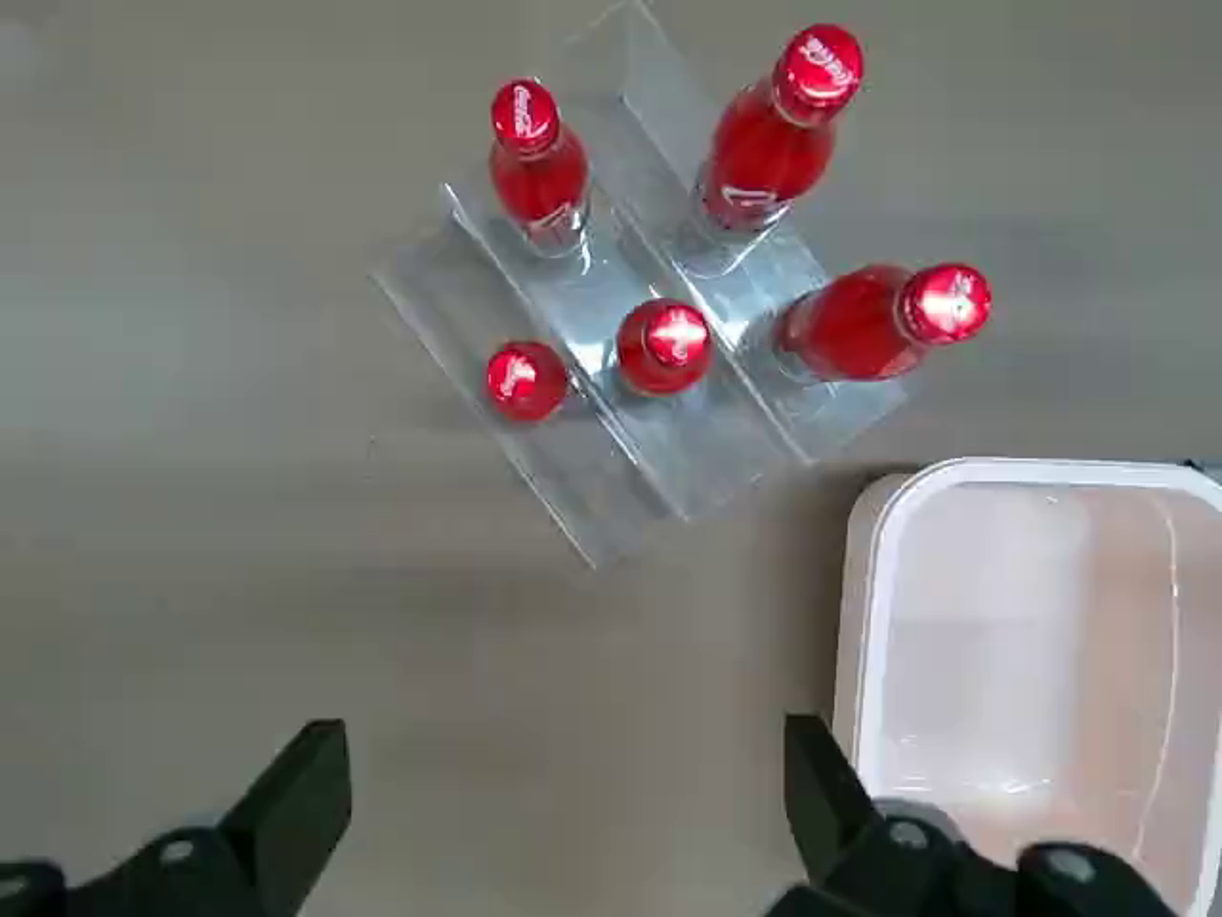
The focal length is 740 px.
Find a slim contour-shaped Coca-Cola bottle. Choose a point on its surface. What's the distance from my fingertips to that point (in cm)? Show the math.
Where the fingertips would meet: pixel (573, 721), depth ~ 15.6 cm
Slim contour-shaped Coca-Cola bottle: pixel (774, 138), depth ~ 29.2 cm
Ahead = object depth - fingertip depth = 29.2 - 15.6 = 13.6 cm
Right of the fingertips ~ 7.2 cm
Down from the fingertips ~ -18.3 cm
Straight-line distance = sqrt(ahead**2 + right**2 + down**2) = sqrt(13.6**2 + 7.2**2 + (-18.3)**2) = 23.9 cm
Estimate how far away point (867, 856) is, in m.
0.09
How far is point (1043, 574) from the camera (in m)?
0.59
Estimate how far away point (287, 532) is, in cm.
60.2
